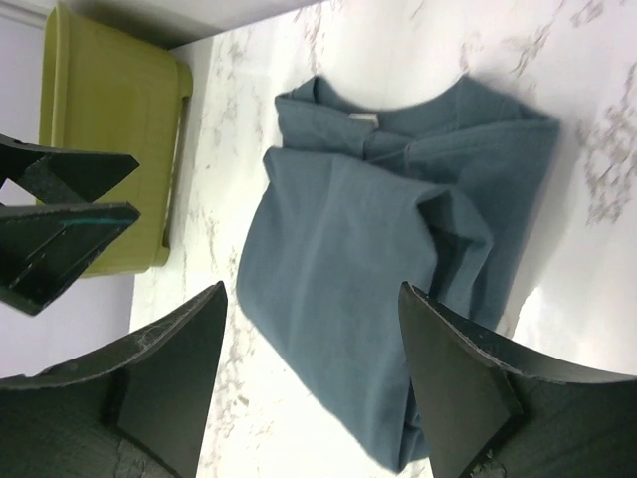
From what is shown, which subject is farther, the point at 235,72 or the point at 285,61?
the point at 235,72

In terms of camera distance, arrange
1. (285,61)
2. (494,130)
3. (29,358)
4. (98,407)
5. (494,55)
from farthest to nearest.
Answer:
(29,358)
(285,61)
(494,55)
(494,130)
(98,407)

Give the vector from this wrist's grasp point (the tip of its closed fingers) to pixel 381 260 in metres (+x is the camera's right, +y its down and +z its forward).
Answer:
(0.037, -0.010, 0.060)

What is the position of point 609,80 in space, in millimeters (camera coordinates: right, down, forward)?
(133, -72, 175)

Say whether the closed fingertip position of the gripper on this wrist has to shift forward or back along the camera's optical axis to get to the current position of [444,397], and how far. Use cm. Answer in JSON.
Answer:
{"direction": "back", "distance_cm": 5.1}

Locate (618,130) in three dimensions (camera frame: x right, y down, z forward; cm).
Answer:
(13.4, -4.9, 17.1)

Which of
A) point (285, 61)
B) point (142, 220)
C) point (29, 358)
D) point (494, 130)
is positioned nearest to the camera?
point (494, 130)

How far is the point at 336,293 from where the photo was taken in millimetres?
243

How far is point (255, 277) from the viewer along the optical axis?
34.9cm

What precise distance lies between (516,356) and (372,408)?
0.140 m

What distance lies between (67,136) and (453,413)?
54.2cm

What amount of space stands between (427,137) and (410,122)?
34 mm

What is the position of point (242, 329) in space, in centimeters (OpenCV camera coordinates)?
(-8.2, 9.9, 43.2)

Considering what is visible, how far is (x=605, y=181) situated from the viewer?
0.573 feet

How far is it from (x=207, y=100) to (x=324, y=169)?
1.060ft

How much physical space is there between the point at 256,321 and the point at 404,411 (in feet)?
0.595

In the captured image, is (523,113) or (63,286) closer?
(523,113)

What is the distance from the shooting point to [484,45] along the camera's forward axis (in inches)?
8.73

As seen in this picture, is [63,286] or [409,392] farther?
[63,286]

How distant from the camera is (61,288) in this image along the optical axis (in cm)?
23.8

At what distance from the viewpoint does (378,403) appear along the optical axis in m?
0.200

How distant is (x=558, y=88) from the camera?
0.191 meters

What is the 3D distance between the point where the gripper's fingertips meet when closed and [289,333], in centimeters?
15.0

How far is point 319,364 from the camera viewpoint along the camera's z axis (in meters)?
0.254

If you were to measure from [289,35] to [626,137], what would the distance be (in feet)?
1.009

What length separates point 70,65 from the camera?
456mm

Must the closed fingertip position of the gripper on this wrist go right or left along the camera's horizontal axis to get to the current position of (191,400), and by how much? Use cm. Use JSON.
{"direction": "left", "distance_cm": 3.3}
